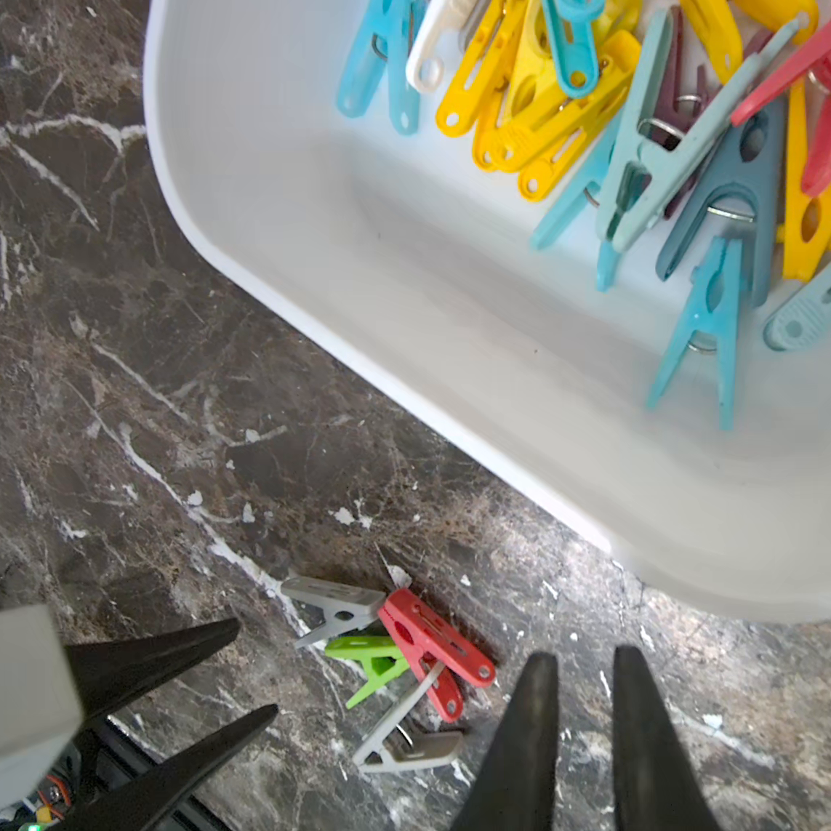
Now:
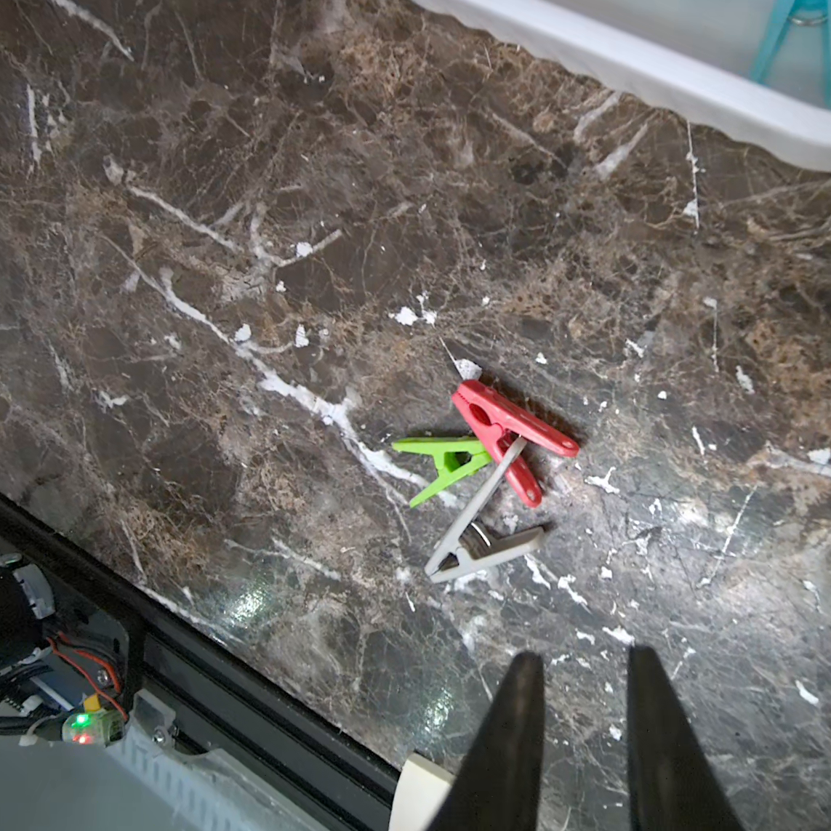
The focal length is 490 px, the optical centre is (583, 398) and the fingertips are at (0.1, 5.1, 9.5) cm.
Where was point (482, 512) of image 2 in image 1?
[409, 715]
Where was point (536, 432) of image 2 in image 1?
[453, 660]
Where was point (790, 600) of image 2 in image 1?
out of view
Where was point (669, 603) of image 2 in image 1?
[576, 822]
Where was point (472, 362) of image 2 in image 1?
[403, 570]
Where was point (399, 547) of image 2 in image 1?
[334, 720]
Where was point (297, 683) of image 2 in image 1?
[239, 821]
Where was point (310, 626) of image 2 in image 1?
[252, 773]
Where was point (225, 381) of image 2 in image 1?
[177, 537]
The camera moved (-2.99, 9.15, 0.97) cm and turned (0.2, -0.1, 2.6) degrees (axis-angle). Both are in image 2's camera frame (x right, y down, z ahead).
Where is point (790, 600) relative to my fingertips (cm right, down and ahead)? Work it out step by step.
Match in image 1: out of view, so can't triangulate
Estimated depth ~ 18.2 cm
Right of the camera ~ 7.7 cm
Down from the camera ~ 7.0 cm
From the fingertips = (right, down, depth) - fingertips = (7.7, 7.0, 18.2) - (0.1, 5.1, 9.5) = (7.6, 1.9, 8.7) cm
If I closed now, would that point be between the fingertips? no
